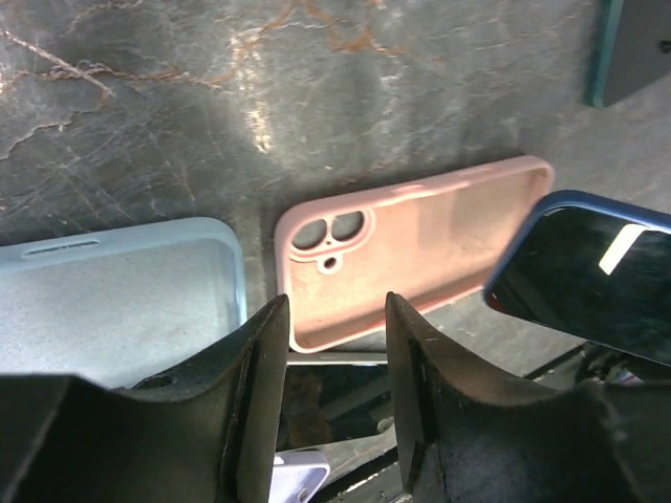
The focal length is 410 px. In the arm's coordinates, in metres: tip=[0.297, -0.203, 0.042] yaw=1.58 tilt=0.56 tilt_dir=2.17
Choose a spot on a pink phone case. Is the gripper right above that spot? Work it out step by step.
Pink phone case: pixel (419, 252)
Going straight down, the gripper lands at: (300, 259)
Error right in the picture: about 0.064 m
Error up in the picture: about -0.016 m
Picture right, in the arm's axes = (cos(yaw), sin(yaw)) = (cos(1.58), sin(1.58)) = (-0.009, 1.000)
Picture up, in the arm's axes = (-sin(yaw), cos(yaw)) = (-1.000, -0.009)
Move = error right * picture right + error up * picture up = 0.064 * (-0.009, 1.000) + (-0.016) * (-1.000, -0.009) = (0.015, 0.064) m
New position = tip + move = (0.297, -0.203) + (0.015, 0.064) = (0.312, -0.139) m
Length of the move = sqrt(0.015^2 + 0.064^2) = 0.066 m
Lined up (within 0.02 m)? 0.066 >= 0.02, so no
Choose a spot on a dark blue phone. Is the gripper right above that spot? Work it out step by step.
Dark blue phone: pixel (587, 283)
Going straight down, the gripper lands at: (300, 259)
Error right in the picture: about 0.090 m
Error up in the picture: about 0.001 m
Picture right, in the arm's axes = (cos(yaw), sin(yaw)) = (cos(1.58), sin(1.58)) = (-0.009, 1.000)
Picture up, in the arm's axes = (-sin(yaw), cos(yaw)) = (-1.000, -0.009)
Move = error right * picture right + error up * picture up = 0.090 * (-0.009, 1.000) + 0.001 * (-1.000, -0.009) = (-0.002, 0.090) m
New position = tip + move = (0.297, -0.203) + (-0.002, 0.090) = (0.295, -0.113) m
Length of the move = sqrt((-0.002)^2 + 0.090^2) = 0.090 m
Lined up (within 0.02 m)? 0.090 >= 0.02, so no
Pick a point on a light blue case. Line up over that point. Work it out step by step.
Light blue case: pixel (105, 304)
Going straight down, the gripper lands at: (300, 259)
Error right in the picture: about -0.075 m
Error up in the picture: about 0.004 m
Picture right, in the arm's axes = (cos(yaw), sin(yaw)) = (cos(1.58), sin(1.58)) = (-0.009, 1.000)
Picture up, in the arm's axes = (-sin(yaw), cos(yaw)) = (-1.000, -0.009)
Move = error right * picture right + error up * picture up = -0.075 * (-0.009, 1.000) + 0.004 * (-1.000, -0.009) = (-0.003, -0.075) m
New position = tip + move = (0.297, -0.203) + (-0.003, -0.075) = (0.294, -0.278) m
Length of the move = sqrt((-0.003)^2 + (-0.075)^2) = 0.075 m
Lined up already (within 0.02 m)? 0.075 >= 0.02, so no
